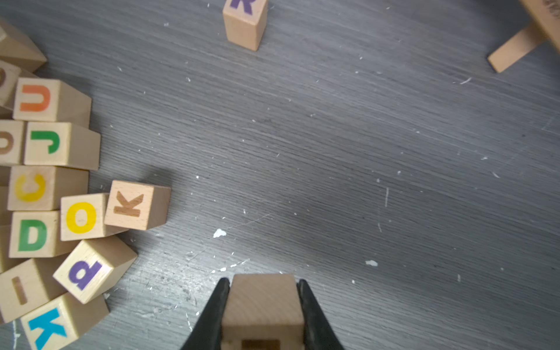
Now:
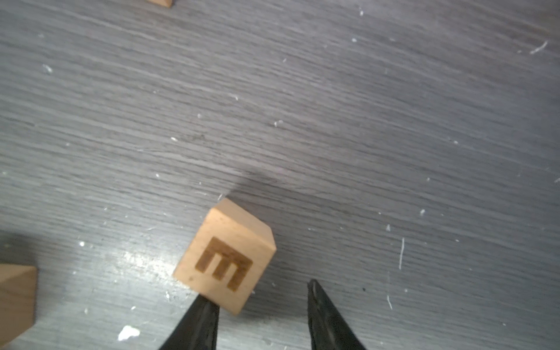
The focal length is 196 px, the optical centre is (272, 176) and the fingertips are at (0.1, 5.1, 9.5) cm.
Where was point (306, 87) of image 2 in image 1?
[329, 96]
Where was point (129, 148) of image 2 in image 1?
[229, 124]
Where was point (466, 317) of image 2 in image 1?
[429, 241]
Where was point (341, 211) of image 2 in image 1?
[349, 168]
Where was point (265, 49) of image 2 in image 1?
[306, 74]
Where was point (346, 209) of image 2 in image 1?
[352, 167]
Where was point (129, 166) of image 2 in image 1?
[228, 134]
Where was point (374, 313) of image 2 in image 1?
[369, 233]
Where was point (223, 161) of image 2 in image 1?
[280, 134]
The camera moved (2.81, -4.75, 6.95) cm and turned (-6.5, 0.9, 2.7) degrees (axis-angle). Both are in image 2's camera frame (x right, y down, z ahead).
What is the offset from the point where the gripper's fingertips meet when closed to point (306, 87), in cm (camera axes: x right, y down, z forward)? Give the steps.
Same point in image 1: (329, 96)
Lens distortion: small, but non-square pixels can throw off triangulation
Depth by eye: about 10.4 cm
Right of the camera: about 1.8 cm
Down from the camera: about -4.4 cm
Offset = (right, down, depth) - fingertips = (1.8, -4.4, 10.4) - (0.1, 5.1, 9.5) = (1.7, -9.5, 0.9) cm
Between the fingers? no
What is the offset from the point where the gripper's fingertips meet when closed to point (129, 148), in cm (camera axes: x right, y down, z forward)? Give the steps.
Same point in image 1: (229, 124)
Lens distortion: small
With the camera's turn undone = (229, 124) rotated by (6.5, -0.9, -2.7) degrees = (221, 101)
Disparity in x = 221 - 129 = 92 px
Pixels from centre = 221 - 272 = -51 px
Depth = (focal length * move right - pixels from centre * move ahead) / disparity = (196 * 2.81 - (-51) * 6.95) / 92 = (550.76 - (-354.45)) / 92 = 905.21 / 92 = 9.8 cm
Right of the camera = (x - centre x) * depth / focal length = (129 - 272) * 9.8 / 196 = -7.2 cm
Down from the camera = (y - centre y) * depth / focal length = (148 - 176) * 9.8 / 196 = -1.4 cm
Offset = (right, down, depth) - fingertips = (-7.2, -1.4, 9.8) - (0.1, 5.1, 9.5) = (-7.3, -6.5, 0.3) cm
Between the fingers? no
